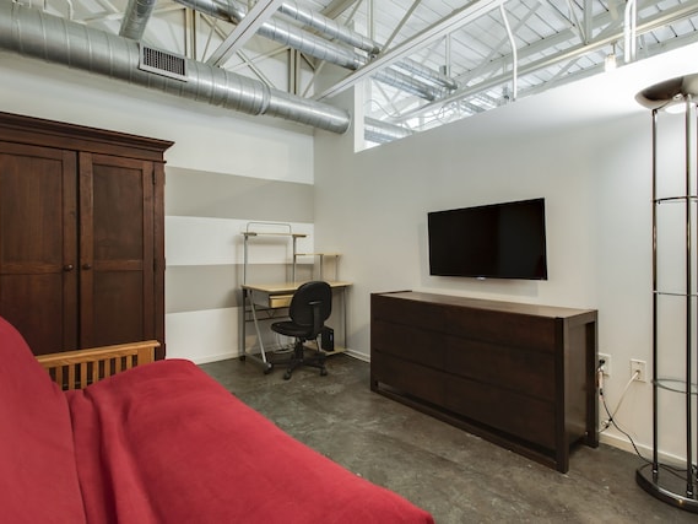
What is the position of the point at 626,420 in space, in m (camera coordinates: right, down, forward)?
(1.74, 1.00, 2.40)

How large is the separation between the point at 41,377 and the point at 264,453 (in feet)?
3.63

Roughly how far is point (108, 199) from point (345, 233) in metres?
2.51

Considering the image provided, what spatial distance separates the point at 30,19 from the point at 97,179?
1.16 metres

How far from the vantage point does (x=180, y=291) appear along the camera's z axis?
3946 mm

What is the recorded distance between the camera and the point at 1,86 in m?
2.96

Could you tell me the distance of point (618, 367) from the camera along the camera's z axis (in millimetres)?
2422

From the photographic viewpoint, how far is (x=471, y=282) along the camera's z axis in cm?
322

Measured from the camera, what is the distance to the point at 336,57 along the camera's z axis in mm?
3566

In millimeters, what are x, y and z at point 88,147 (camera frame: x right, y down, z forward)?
(-2012, -881, 2754)

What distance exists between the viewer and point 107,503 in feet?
3.42

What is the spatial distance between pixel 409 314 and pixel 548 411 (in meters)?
1.14

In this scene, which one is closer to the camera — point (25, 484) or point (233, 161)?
point (25, 484)

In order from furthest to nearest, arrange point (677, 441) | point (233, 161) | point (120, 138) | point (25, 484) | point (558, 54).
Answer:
point (233, 161) → point (558, 54) → point (120, 138) → point (677, 441) → point (25, 484)

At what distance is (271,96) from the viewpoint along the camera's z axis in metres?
3.80

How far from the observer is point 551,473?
7.02 ft

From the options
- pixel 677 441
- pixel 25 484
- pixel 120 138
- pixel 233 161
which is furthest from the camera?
pixel 233 161

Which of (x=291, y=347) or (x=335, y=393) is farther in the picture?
(x=291, y=347)

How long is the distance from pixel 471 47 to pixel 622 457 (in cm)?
427

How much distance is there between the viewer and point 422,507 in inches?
72.6

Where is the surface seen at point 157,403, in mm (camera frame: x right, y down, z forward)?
(-821, 603, 1539)

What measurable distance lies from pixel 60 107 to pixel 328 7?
9.24 feet
